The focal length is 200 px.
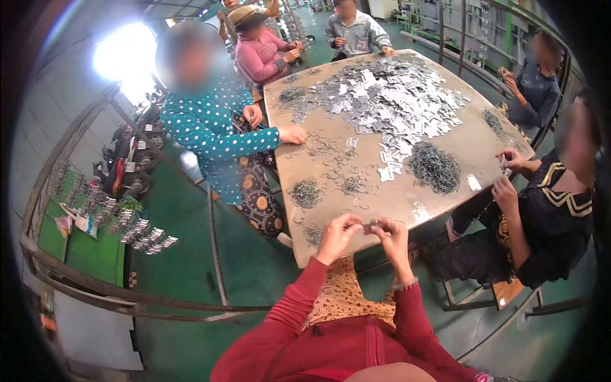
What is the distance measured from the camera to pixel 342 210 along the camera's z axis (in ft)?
1.922

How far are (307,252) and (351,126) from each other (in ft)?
1.701

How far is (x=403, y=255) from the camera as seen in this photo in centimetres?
37.0

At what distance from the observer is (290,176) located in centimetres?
70.4

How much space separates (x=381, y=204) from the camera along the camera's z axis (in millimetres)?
558

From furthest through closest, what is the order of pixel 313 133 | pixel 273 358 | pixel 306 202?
pixel 313 133 > pixel 306 202 > pixel 273 358

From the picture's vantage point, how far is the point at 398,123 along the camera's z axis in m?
0.673

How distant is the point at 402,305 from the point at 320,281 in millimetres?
192

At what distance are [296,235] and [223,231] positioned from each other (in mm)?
1248

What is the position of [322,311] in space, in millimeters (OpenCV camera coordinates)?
(35, 334, 486)

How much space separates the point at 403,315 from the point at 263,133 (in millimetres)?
711

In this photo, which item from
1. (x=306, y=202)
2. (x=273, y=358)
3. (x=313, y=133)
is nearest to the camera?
(x=273, y=358)

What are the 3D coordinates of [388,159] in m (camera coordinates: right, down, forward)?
(0.272, -0.122, 0.627)

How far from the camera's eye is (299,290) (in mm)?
377

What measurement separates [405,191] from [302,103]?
673 millimetres

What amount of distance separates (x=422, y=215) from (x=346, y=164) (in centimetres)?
31.1

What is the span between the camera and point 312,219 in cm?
59.8

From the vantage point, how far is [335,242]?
1.301 ft

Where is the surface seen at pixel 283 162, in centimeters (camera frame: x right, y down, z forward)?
(-10.1, -12.6, 75.2)

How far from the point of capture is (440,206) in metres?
0.500

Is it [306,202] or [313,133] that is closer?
[306,202]
